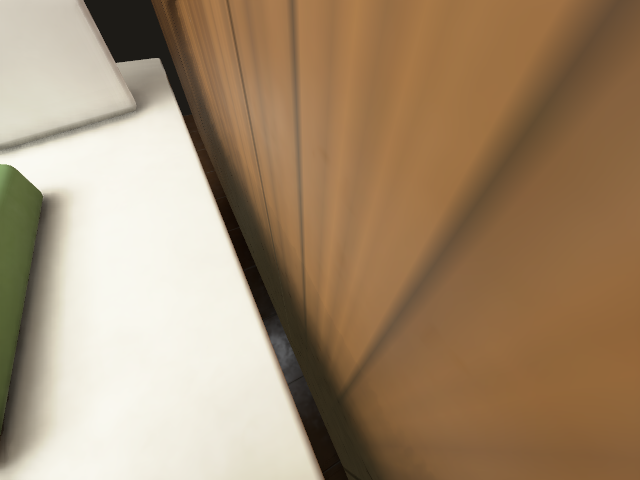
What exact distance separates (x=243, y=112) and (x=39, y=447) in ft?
1.31

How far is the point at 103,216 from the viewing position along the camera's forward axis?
1.363ft

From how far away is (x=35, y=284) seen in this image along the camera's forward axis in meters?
0.34

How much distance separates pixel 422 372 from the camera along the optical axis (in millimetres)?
146

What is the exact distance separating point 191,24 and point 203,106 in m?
0.41

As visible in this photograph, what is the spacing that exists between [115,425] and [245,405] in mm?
123

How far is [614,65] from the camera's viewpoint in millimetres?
45

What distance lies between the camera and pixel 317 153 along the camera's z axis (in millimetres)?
170

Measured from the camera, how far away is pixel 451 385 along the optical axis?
0.12 m

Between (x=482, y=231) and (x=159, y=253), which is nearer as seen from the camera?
(x=482, y=231)

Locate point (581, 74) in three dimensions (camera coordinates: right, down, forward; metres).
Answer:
(0.049, -0.031, 0.049)

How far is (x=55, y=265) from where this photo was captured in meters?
0.36

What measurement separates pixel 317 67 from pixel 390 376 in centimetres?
20.6

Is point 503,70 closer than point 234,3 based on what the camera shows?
Yes

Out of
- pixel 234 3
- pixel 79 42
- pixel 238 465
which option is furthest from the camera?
pixel 79 42

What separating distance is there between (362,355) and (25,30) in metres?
0.74

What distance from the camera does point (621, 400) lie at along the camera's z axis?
6.2 cm

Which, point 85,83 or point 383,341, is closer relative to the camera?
point 383,341

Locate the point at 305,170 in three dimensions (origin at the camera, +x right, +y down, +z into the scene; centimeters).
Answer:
(-1.1, -5.4, 20.1)

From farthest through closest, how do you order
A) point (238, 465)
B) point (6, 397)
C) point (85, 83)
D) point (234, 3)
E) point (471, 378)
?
point (85, 83) > point (6, 397) > point (238, 465) > point (234, 3) > point (471, 378)

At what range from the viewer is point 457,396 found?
0.12 meters

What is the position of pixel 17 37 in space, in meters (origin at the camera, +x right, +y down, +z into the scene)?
(-0.514, -0.344, 0.441)

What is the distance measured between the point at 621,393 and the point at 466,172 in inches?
2.57
